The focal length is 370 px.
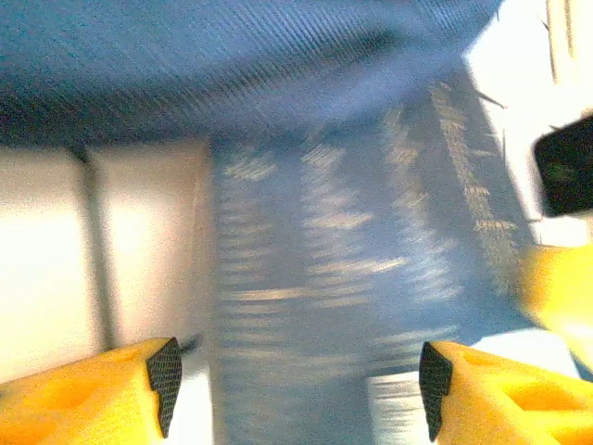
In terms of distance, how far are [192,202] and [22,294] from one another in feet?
0.144

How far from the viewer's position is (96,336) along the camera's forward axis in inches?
3.36

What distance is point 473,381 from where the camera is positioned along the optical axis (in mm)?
69

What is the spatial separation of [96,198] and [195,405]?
0.062 m

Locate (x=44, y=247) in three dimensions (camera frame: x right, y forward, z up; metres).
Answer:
(-0.054, 0.079, -0.005)

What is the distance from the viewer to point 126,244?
0.090 m

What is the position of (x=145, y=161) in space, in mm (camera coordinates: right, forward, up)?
(-38, 93, 16)

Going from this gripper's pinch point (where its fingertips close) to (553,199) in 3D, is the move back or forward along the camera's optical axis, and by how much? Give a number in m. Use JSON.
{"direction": "forward", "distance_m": 0.075}

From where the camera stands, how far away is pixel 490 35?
0.268 metres

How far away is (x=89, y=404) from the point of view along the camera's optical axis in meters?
0.062

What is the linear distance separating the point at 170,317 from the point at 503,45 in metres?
0.320

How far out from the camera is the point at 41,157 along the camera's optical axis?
0.078m

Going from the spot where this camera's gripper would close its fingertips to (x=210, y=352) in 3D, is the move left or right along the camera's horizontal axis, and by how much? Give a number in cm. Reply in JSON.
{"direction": "left", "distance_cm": 2.6}

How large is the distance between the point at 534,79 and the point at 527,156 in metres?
0.081

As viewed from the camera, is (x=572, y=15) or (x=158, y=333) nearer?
(x=158, y=333)

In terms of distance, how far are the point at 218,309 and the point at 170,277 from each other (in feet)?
0.058

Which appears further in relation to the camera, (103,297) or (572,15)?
(572,15)

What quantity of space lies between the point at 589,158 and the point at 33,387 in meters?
0.204

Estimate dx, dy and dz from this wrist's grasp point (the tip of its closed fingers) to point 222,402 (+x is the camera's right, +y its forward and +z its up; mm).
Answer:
(-23, 13, -18)

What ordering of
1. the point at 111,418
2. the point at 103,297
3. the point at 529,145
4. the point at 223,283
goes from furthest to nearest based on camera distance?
the point at 529,145
the point at 223,283
the point at 103,297
the point at 111,418

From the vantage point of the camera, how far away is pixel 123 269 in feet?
0.293

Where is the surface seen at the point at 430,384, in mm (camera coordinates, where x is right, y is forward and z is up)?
(33, 88, -39)

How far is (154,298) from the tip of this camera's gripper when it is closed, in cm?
4.1

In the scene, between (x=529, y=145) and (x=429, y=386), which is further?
(x=529, y=145)

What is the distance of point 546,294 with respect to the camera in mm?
84

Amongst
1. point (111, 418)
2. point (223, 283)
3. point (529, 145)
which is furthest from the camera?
point (529, 145)

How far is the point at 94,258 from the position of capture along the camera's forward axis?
0.085 m
